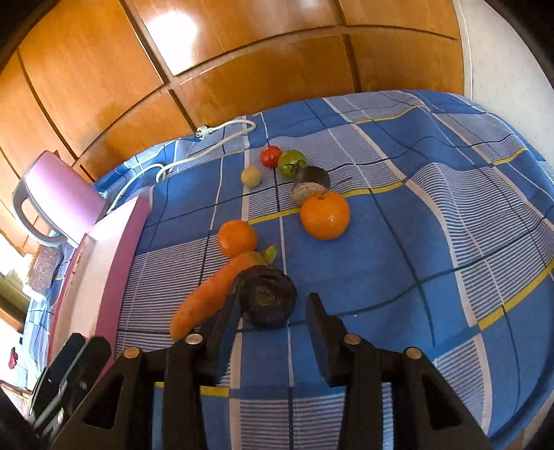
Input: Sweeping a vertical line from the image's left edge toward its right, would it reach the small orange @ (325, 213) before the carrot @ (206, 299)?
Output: no
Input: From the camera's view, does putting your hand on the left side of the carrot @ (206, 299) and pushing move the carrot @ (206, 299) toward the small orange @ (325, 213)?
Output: yes
